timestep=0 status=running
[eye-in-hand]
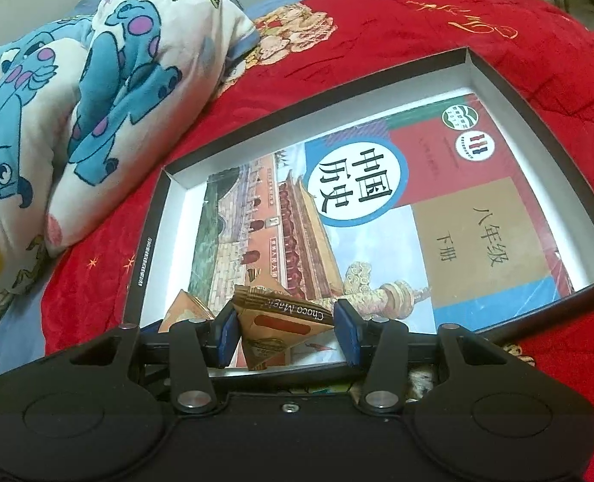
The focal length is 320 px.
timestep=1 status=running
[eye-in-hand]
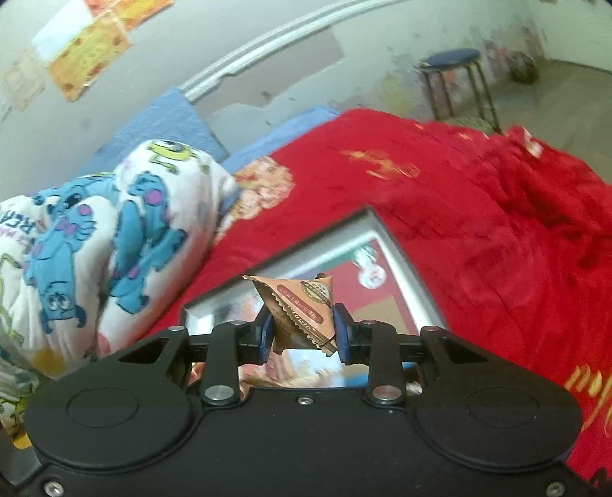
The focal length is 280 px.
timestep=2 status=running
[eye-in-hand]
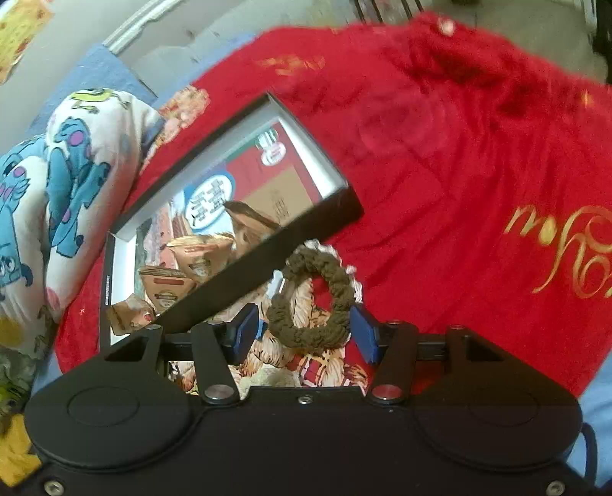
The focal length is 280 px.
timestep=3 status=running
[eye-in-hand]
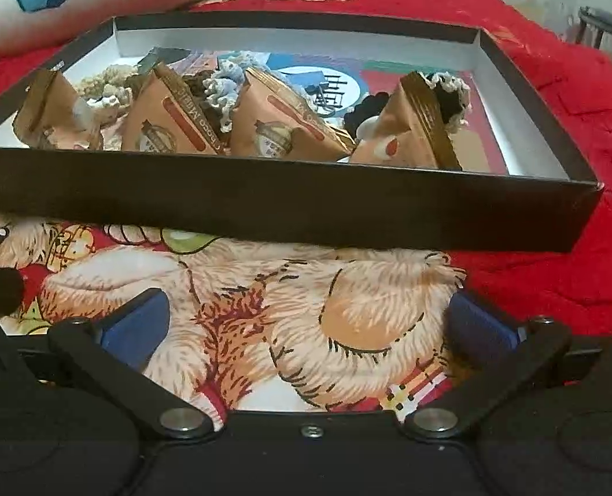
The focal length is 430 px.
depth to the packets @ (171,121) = 18.2 centimeters.
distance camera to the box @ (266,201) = 16.3 centimeters.
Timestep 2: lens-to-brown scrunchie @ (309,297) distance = 20.0 centimeters.
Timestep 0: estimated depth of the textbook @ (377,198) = 21.5 centimeters.
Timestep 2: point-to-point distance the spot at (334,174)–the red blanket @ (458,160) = 10.4 centimeters.
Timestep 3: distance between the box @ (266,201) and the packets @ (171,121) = 6.3 centimeters.
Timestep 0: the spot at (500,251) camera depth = 15.7 centimeters.
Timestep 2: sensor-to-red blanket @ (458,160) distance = 19.0 centimeters.
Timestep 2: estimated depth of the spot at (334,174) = 23.5 centimeters.
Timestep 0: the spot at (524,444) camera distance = 3.6 centimeters.
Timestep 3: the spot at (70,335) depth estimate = 8.1 centimeters.
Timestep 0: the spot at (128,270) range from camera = 30.8 centimeters.
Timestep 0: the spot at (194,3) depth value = 35.8 centimeters.
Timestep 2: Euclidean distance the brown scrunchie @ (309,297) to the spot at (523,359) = 14.7 centimeters.
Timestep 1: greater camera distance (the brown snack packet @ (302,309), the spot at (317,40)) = The spot at (317,40).
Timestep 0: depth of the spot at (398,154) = 22.4 centimeters.
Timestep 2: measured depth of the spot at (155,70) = 91.6 centimeters.
